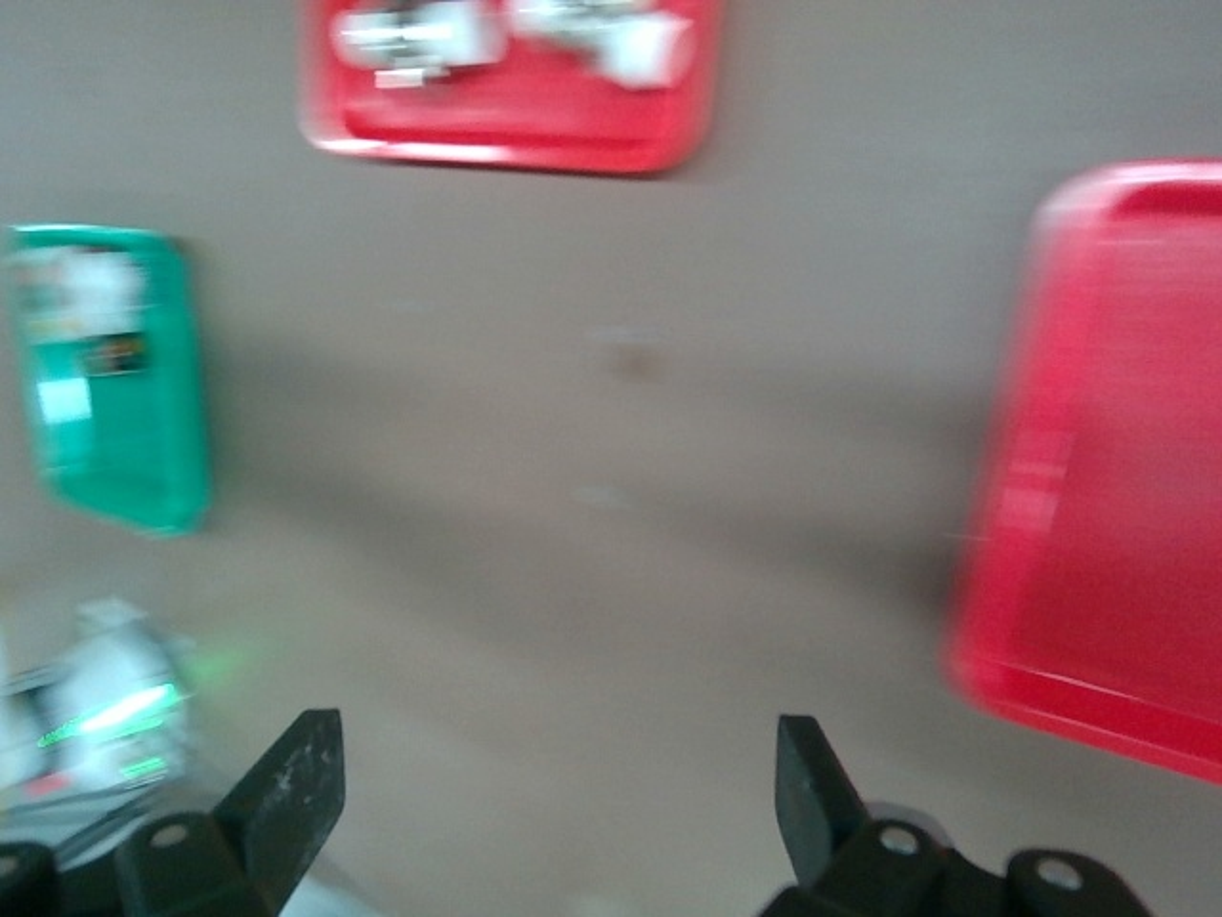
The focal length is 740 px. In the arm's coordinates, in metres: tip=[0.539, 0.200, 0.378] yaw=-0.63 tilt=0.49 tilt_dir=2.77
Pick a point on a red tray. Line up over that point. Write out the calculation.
Red tray: pixel (1089, 639)
Spot straight below the gripper: (854, 427)
Error right in the image ~ 0.152 m
Error up in the image ~ -0.123 m
Image right, in the arm's axes = (cos(yaw), sin(yaw)) = (cos(-0.63), sin(-0.63)) = (0.808, -0.589)
Image up, in the arm's axes = (-sin(yaw), cos(yaw)) = (0.589, 0.808)
Move = error right * image right + error up * image up = 0.152 * (0.808, -0.589) + (-0.123) * (0.589, 0.808) = (0.050, -0.189) m
Goal = tip + move = (0.539, 0.200) + (0.050, -0.189) = (0.589, 0.011) m
Distance to move = sqrt(0.050**2 + (-0.189)**2) = 0.196 m
Lined up before the move (within 0.02 m)? 0.196 >= 0.02, so no
